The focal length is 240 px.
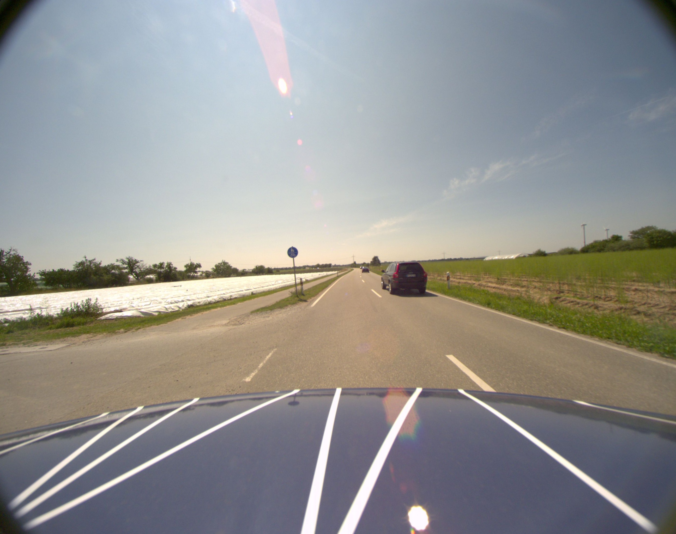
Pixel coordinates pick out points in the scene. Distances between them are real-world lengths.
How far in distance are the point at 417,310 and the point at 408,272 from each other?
184 centimetres

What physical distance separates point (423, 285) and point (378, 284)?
10545mm

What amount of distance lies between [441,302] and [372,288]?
7.47 meters

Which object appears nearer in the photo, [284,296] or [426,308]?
[426,308]

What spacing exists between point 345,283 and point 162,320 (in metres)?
16.5

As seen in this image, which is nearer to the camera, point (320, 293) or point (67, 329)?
point (67, 329)

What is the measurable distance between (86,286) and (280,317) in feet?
274

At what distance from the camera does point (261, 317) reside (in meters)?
8.78

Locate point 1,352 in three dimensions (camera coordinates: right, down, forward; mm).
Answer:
(-9240, 2270, 6490)

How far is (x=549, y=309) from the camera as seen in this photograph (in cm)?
807

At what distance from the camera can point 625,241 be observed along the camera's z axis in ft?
256

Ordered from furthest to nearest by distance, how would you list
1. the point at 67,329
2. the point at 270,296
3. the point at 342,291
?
the point at 270,296 → the point at 342,291 → the point at 67,329

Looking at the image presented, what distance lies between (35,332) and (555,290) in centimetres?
2305

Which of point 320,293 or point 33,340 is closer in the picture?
point 33,340

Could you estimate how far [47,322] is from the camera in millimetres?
9693

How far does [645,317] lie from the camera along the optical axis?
661 cm

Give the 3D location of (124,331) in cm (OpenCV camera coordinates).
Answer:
(-731, 210, 808)

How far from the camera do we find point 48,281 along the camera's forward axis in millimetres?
52468

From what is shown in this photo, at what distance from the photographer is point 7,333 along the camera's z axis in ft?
28.1

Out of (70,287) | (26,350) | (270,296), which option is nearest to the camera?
(26,350)

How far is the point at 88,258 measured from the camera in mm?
60331

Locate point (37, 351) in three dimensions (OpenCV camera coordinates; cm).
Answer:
(-804, 218, 633)

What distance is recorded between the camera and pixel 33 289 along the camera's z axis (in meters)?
48.9
